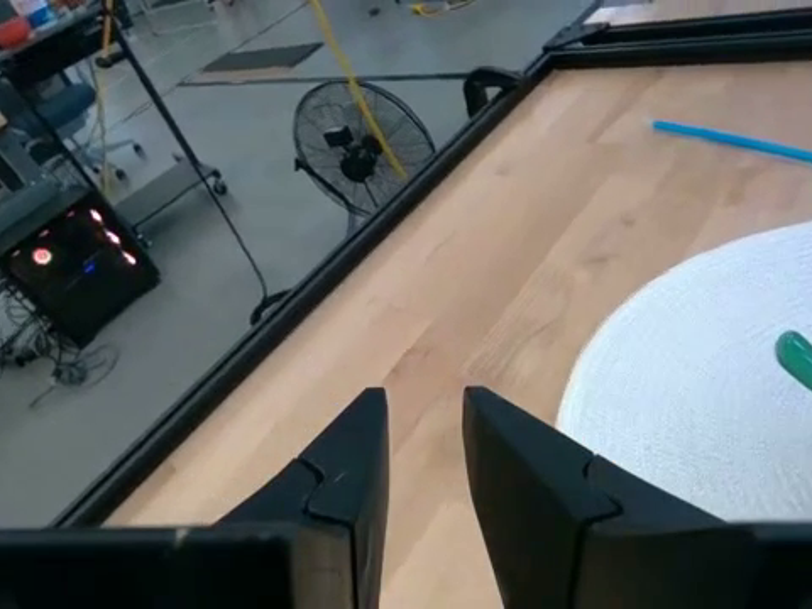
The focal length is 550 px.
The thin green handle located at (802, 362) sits 18.0cm from the gripper's fingertips.
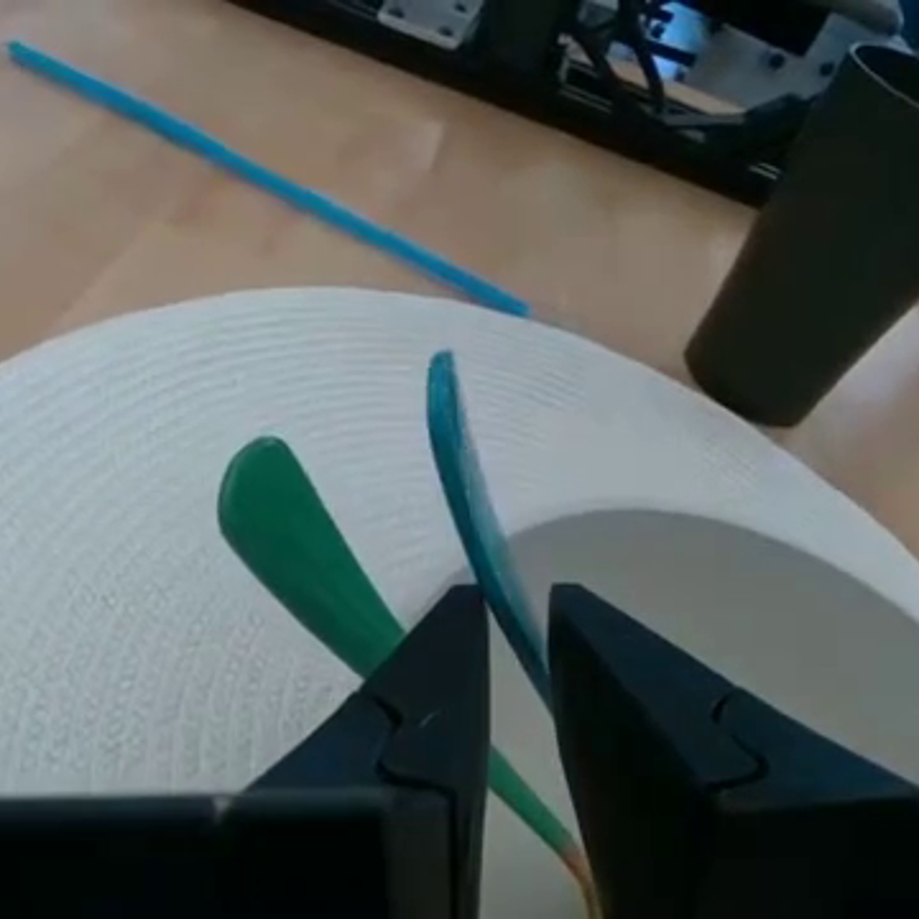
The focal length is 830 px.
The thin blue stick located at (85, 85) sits 35.4cm from the gripper's fingertips.
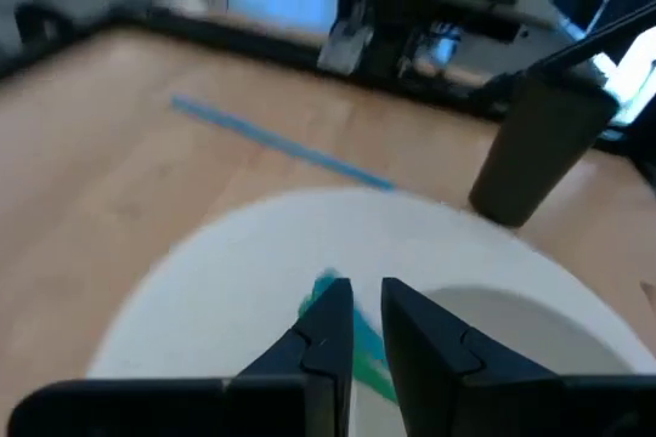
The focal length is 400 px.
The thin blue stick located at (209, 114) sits 36.3cm from the gripper's fingertips.
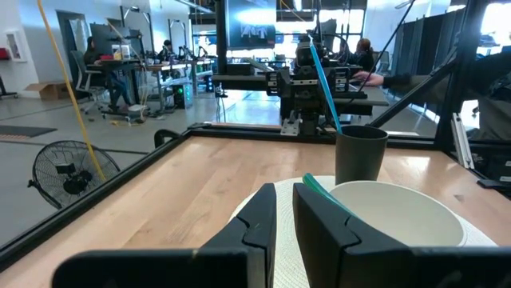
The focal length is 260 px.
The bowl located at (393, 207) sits 30.5cm from the gripper's fingertips.
